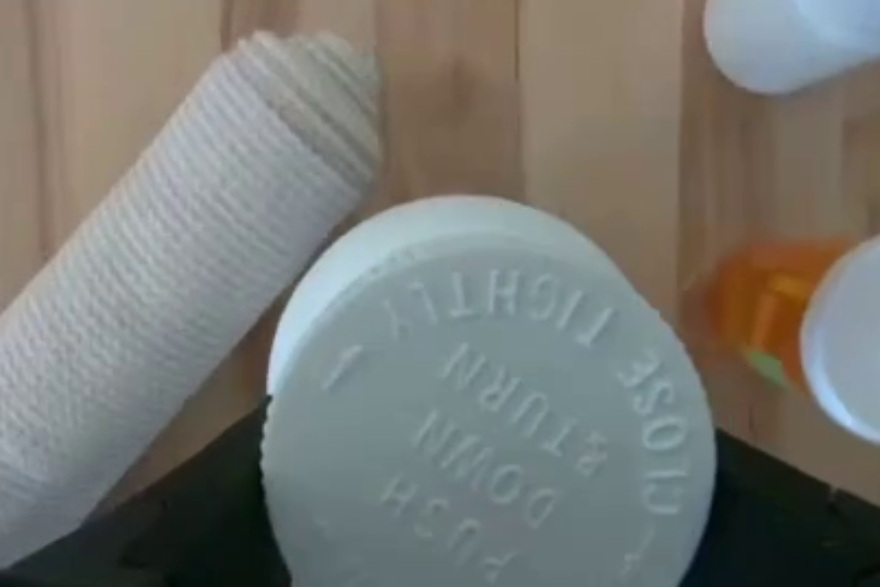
Query: Compute the depth of the white pill bottle in camera coordinates.
Options: 76 mm | 16 mm | 35 mm | 8 mm
Result: 76 mm
